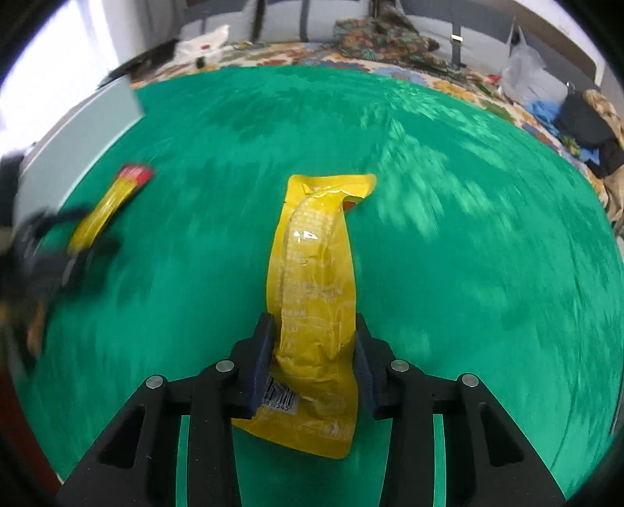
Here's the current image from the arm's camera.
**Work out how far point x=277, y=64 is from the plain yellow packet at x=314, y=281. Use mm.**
around 794 millimeters

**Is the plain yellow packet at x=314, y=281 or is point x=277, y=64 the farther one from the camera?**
point x=277, y=64

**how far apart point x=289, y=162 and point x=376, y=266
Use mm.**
around 112 millimeters

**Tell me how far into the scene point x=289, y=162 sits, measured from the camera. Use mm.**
around 186 millimeters

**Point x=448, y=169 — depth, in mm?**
around 179 millimeters

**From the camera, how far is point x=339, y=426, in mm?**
around 83 millimeters

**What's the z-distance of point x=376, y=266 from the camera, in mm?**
around 135 millimeters

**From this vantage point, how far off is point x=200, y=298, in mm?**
around 129 millimeters

